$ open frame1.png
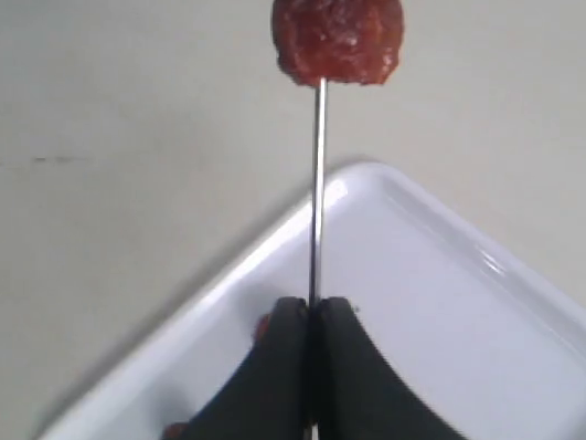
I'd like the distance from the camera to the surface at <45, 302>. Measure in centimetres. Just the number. 37.6
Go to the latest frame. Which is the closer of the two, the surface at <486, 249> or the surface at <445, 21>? surface at <486, 249>
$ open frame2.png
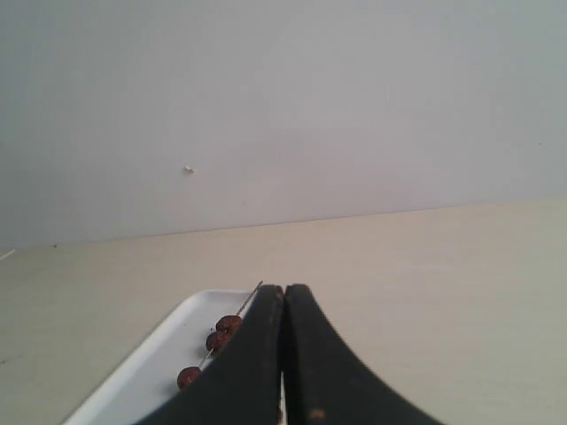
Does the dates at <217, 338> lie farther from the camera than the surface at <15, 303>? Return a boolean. false
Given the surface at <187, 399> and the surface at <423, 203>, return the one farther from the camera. surface at <423, 203>
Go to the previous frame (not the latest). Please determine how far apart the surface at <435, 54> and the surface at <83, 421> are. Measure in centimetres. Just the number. 30.0
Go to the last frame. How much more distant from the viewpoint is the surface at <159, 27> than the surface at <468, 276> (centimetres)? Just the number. 17.8
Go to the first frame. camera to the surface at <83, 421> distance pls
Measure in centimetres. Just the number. 30.8
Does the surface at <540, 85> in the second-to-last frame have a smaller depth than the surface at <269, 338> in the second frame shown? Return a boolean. false
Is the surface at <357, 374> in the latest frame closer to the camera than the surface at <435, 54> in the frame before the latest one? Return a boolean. true
